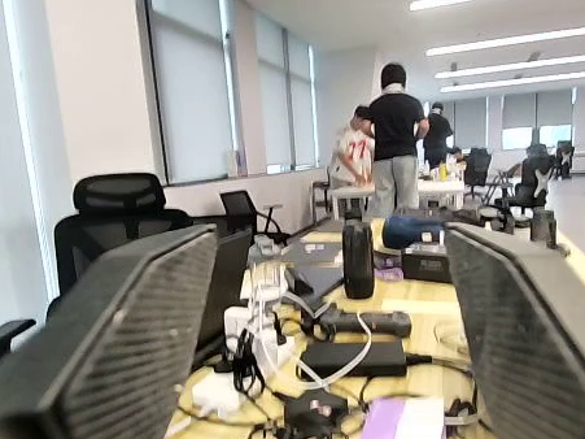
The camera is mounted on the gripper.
Query: Which is closer to where the photo was taken from, the spot at pixel (450, 373) or the spot at pixel (457, 399)?
Result: spot at pixel (457, 399)
Query: The spot at pixel (413, 437) is it farther from camera than the spot at pixel (187, 343)? (Y/N)
Result: Y.
Query: Give me the depth of the spot at pixel (116, 308). I need it in millimeters. Digits only.
Result: 67
Query: Of the spot at pixel (142, 305) and the spot at pixel (209, 413), which lies nearer to the camera?
Result: spot at pixel (142, 305)
